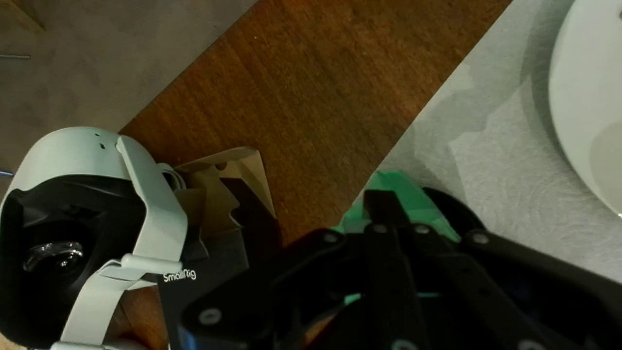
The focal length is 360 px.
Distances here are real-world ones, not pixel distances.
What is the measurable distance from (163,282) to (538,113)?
305mm

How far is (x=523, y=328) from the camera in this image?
7.4 centimetres

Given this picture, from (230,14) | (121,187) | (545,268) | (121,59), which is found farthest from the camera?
(121,59)

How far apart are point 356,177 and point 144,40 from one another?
1.354 meters

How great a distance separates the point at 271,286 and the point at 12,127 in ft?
6.537

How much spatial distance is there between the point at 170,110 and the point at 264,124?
106 millimetres

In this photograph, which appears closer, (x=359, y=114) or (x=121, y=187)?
(x=121, y=187)

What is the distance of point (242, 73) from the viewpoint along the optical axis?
334 millimetres

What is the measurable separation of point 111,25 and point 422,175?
60.76 inches

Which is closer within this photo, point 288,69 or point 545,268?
point 545,268

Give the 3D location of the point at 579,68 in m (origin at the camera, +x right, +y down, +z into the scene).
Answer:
(0.175, -0.071, 0.235)

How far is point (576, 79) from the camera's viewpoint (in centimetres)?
23.5

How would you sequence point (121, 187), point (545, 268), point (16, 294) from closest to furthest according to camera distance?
point (545, 268) → point (121, 187) → point (16, 294)

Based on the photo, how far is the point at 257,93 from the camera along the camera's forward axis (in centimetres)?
32.9

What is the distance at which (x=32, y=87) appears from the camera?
153.3 cm

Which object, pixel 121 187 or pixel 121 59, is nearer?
pixel 121 187

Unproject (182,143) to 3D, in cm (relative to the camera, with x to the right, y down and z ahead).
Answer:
(-13.0, -3.2, 35.4)

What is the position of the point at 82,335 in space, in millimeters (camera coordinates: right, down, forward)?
(-192, 132, 297)

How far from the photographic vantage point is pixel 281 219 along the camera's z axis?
1.047ft

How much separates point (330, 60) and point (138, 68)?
1.291 m

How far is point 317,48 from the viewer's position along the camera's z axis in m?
0.311

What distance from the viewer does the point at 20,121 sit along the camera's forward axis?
1.557 meters

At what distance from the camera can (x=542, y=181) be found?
0.253m
